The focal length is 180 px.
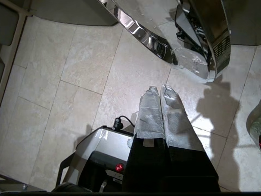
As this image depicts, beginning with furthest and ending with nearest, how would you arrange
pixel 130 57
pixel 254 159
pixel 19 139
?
pixel 19 139, pixel 130 57, pixel 254 159

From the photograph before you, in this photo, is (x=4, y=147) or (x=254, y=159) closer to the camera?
(x=254, y=159)

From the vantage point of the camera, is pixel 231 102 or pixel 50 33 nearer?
pixel 231 102

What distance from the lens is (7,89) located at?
142.6 centimetres

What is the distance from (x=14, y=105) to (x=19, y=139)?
0.251 m

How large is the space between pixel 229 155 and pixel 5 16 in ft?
5.305

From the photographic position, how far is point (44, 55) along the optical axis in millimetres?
1314

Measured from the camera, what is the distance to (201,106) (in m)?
0.798

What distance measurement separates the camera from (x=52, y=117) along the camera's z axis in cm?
118.8

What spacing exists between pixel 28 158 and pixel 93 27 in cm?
96.9

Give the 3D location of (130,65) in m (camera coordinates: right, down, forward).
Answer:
(-0.002, -0.178, 0.983)

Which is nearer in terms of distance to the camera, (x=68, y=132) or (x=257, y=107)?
(x=257, y=107)

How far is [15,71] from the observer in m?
1.420

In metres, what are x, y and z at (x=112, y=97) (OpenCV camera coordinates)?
(-0.101, -0.005, 1.012)

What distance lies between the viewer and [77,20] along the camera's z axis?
1.064m

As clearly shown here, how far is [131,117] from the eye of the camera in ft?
3.102

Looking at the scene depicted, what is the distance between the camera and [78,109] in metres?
1.105

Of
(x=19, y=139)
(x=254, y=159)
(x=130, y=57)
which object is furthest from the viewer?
(x=19, y=139)

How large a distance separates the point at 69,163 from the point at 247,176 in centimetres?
76.2

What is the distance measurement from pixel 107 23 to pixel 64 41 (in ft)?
1.354

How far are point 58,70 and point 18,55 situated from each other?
452 mm

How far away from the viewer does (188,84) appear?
83.6 centimetres

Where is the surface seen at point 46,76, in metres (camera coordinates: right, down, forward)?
(-0.573, -0.147, 1.267)
